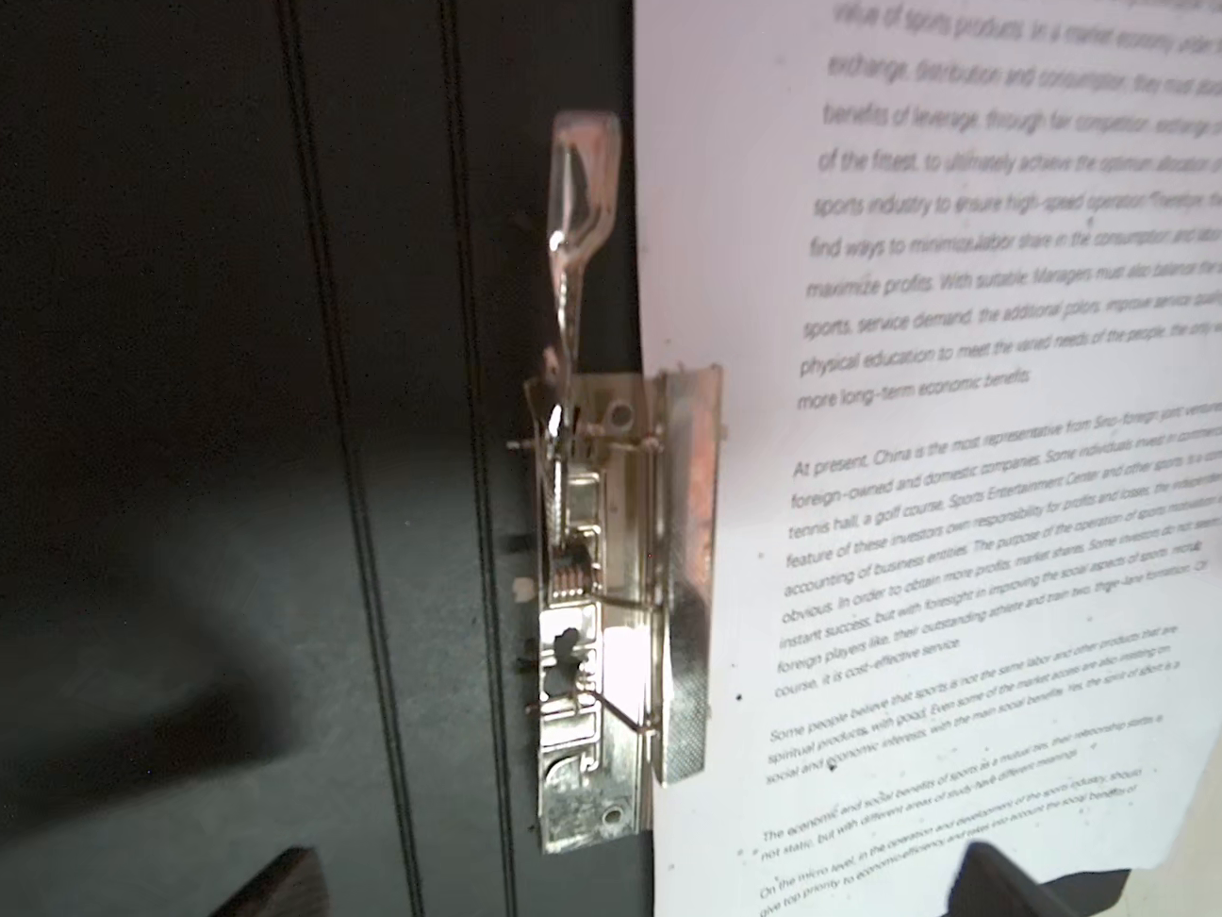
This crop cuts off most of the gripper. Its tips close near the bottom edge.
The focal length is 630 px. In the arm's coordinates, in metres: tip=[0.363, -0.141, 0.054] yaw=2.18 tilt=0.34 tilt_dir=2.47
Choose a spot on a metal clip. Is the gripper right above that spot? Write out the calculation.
Metal clip: pixel (599, 602)
Where the gripper would land: (558, 729)
Error right in the image ≈ 0.007 m
Error up in the image ≈ 0.029 m
Image right, in the arm's axes = (cos(yaw), sin(yaw)) = (cos(2.18), sin(2.18)) = (-0.572, 0.820)
Image up, in the arm's axes = (-sin(yaw), cos(yaw)) = (-0.820, -0.572)
Move = error right · image right + error up · image up = 0.007 · (-0.572, 0.820) + 0.029 · (-0.820, -0.572) = (-0.028, -0.011) m
New position = tip + move = (0.363, -0.141) + (-0.028, -0.011) = (0.335, -0.152) m
Distance to move = √((-0.028)² + (-0.011)²) = 0.030 m
Lined up (within 0.02 m)? 0.030 ≥ 0.02, so no
